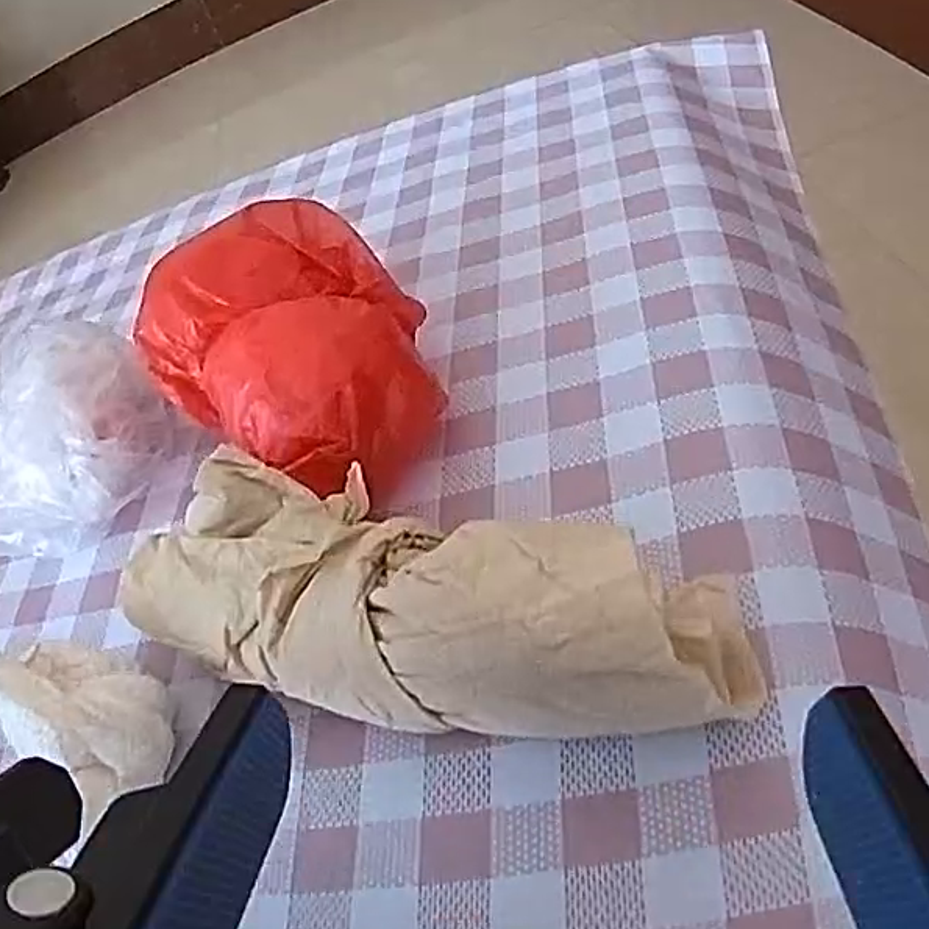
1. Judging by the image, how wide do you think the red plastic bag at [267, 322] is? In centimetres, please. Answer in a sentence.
The span of the red plastic bag at [267, 322] from edge to edge is 6.2 cm.
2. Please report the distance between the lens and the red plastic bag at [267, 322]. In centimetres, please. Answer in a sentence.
Measured from the camera, the red plastic bag at [267, 322] is 23.9 cm away.
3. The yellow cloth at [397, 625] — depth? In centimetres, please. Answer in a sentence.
The distance between the lens and the yellow cloth at [397, 625] is 17.2 cm.
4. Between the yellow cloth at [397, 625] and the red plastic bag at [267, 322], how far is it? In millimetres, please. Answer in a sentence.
The real-world distance between the red plastic bag at [267, 322] and the yellow cloth at [397, 625] is approximately 104 mm.
